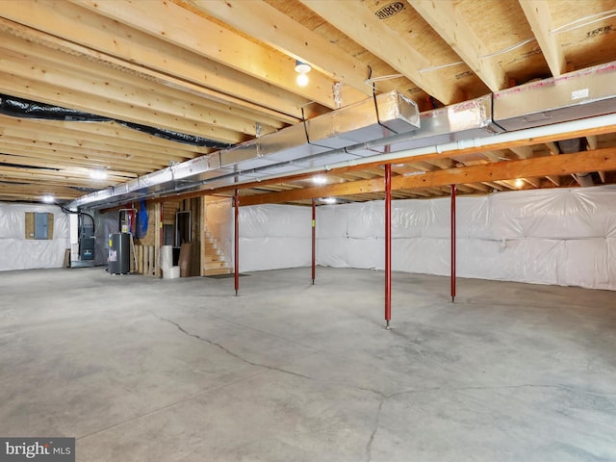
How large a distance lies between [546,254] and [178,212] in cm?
839

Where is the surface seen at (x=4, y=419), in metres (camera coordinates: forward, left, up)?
(1.88, 1.66, -1.03)

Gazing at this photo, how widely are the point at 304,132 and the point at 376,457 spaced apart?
7.62 feet

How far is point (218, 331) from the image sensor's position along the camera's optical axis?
3.55 m

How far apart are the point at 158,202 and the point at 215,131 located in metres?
5.32

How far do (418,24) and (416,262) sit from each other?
24.5 feet

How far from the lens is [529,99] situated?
222 centimetres

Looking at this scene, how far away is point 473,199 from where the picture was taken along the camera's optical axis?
25.5 ft

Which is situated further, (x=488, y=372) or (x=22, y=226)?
(x=22, y=226)

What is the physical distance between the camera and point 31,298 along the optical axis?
17.5ft

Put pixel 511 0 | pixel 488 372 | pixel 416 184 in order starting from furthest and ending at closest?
pixel 416 184 → pixel 488 372 → pixel 511 0

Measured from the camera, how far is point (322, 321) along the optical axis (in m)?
3.96

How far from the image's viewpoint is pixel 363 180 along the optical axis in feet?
20.1

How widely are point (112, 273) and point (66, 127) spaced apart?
6193 millimetres

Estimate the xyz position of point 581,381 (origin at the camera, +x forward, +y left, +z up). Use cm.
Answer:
(239, -190, -104)

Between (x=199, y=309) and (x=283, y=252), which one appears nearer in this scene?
(x=199, y=309)

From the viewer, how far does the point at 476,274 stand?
7.74m

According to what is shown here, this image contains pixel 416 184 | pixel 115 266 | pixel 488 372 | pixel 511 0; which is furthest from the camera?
pixel 115 266

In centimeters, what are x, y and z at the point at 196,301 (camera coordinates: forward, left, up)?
(507, 164, -104)

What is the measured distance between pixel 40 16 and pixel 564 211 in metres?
7.99

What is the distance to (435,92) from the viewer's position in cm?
242

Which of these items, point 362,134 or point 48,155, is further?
point 48,155

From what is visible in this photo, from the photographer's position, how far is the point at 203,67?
7.04 feet
